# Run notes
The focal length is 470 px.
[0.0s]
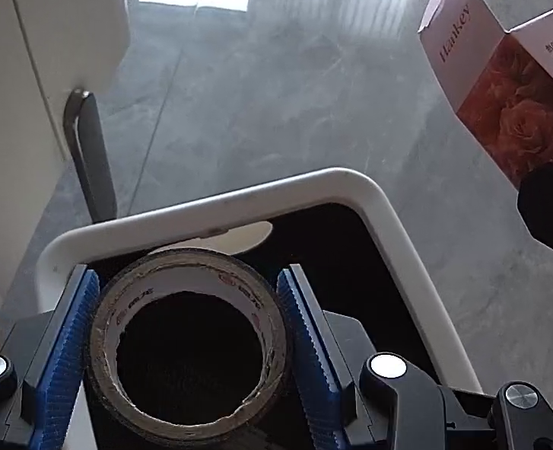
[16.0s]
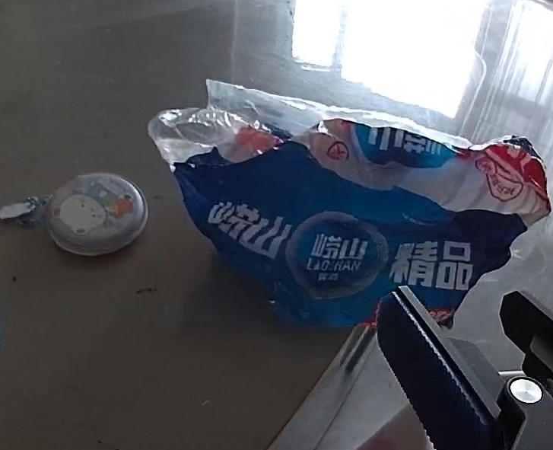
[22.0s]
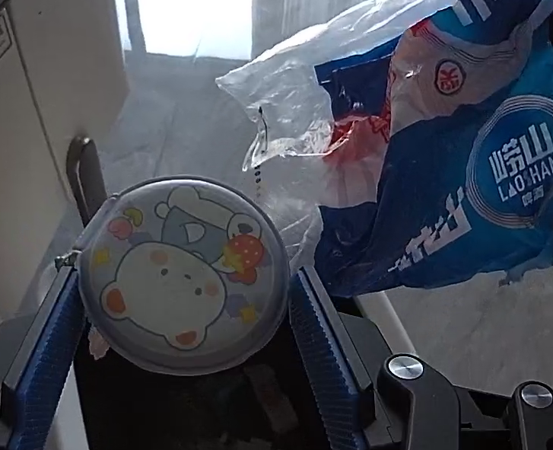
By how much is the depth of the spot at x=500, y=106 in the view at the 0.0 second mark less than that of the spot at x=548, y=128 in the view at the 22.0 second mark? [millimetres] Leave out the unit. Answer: 42
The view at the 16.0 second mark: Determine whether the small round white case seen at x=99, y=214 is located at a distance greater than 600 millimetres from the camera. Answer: No
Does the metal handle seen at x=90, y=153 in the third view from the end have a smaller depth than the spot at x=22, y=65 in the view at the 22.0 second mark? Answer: No
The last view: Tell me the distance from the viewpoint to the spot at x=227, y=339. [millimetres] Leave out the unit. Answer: 111
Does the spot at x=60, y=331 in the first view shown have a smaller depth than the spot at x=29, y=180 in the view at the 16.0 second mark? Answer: Yes
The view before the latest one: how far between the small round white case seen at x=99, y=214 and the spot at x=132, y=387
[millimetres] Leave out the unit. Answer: 98
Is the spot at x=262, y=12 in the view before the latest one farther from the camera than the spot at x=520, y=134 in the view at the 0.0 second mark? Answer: Yes
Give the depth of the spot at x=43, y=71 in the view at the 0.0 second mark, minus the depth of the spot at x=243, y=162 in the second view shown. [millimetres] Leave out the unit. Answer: 103
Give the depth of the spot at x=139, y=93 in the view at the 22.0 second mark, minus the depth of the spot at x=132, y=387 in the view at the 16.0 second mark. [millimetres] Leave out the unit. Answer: 664
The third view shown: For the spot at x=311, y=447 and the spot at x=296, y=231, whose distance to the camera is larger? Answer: spot at x=311, y=447
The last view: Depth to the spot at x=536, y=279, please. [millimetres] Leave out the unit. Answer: 665
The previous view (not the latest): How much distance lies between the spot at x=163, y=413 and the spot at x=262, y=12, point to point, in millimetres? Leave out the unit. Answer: 488
